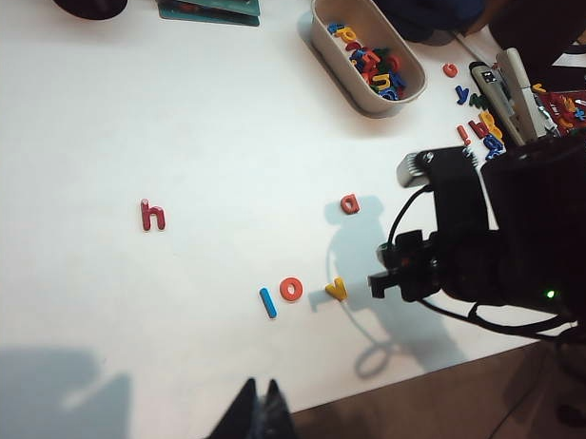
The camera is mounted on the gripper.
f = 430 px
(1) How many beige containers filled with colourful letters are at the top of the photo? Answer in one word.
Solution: one
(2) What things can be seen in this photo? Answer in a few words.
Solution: plastic letters, a beige container, black robot parts, a white table
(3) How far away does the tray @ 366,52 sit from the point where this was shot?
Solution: 61.2 centimeters.
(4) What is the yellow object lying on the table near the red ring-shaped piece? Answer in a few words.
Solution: a yellow letter v
